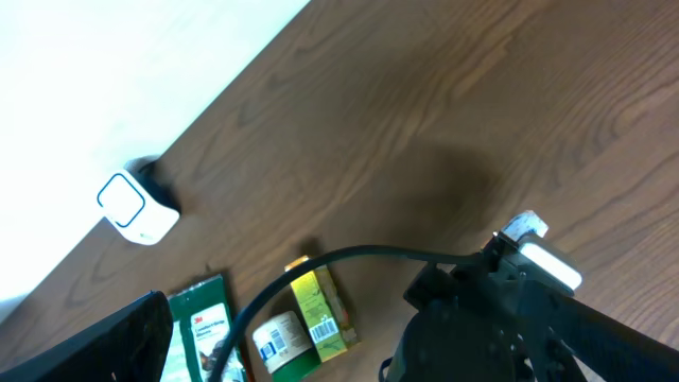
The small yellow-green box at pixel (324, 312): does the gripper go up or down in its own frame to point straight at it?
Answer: down
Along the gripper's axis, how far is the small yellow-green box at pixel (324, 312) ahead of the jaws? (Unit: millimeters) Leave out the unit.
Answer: 265
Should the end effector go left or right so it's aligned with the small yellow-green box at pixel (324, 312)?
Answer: left
